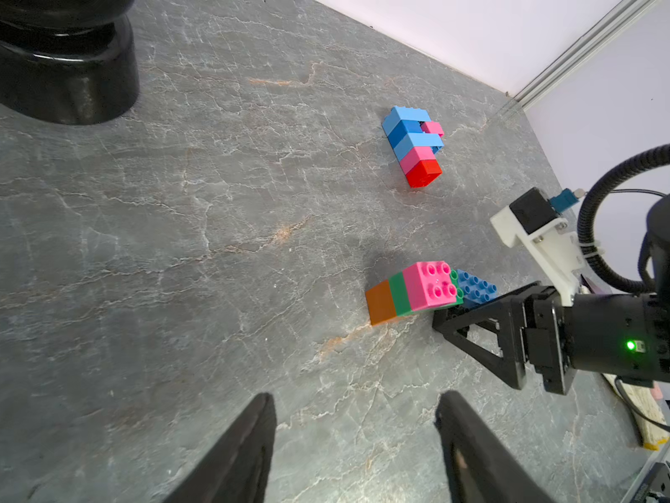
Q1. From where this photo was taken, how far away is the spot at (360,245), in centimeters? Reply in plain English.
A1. The camera sees the spot at (360,245) at a depth of 29.4 cm.

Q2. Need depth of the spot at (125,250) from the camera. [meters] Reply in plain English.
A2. Measured from the camera, the spot at (125,250) is 0.201 m away.

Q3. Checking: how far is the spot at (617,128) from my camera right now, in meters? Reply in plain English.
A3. The estimated depth of the spot at (617,128) from the camera is 0.570 m.

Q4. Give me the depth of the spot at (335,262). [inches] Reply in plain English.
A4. The estimated depth of the spot at (335,262) from the camera is 10.7 in.

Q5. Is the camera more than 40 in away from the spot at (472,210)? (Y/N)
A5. N

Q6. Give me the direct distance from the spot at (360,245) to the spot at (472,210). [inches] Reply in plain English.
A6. The spot at (360,245) and the spot at (472,210) are 8.9 in apart.

